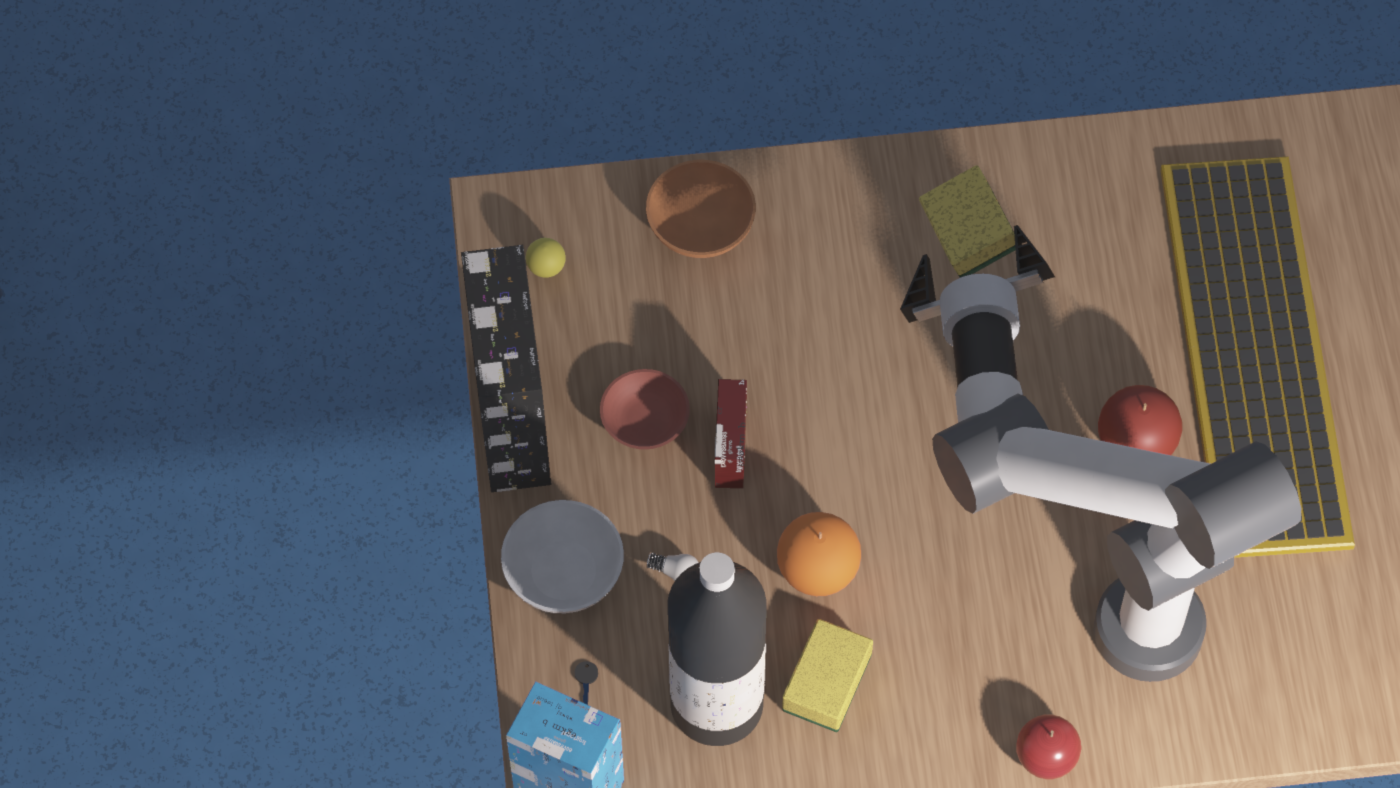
How far is pixel (349, 300) from the box near (564, 743)?
[A] 1.49 meters
[B] 3.42 meters
[C] 2.26 meters
[D] 5.19 meters
=> A
How far is the bulb near (670, 563) from the sponge near (827, 675)?
[A] 0.37 meters
[B] 0.19 meters
=> B
How far is the bowl near (562, 556) from pixel (670, 511)?
[A] 0.11 meters
[B] 0.23 meters
=> A
